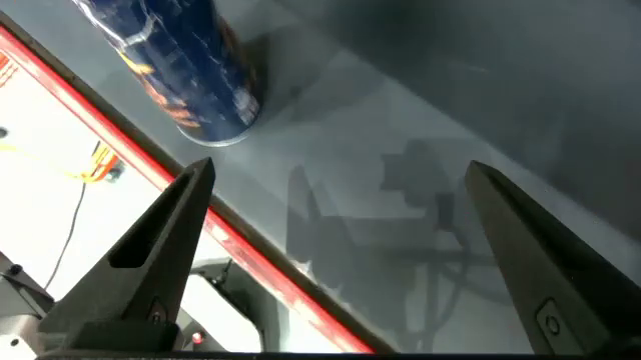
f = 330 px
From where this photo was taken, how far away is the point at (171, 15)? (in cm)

14.1

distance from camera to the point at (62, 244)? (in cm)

113.8

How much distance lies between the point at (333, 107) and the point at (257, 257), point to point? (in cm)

12.2

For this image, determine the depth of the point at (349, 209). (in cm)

23.2

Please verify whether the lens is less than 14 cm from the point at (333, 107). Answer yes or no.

no

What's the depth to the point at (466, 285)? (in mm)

216

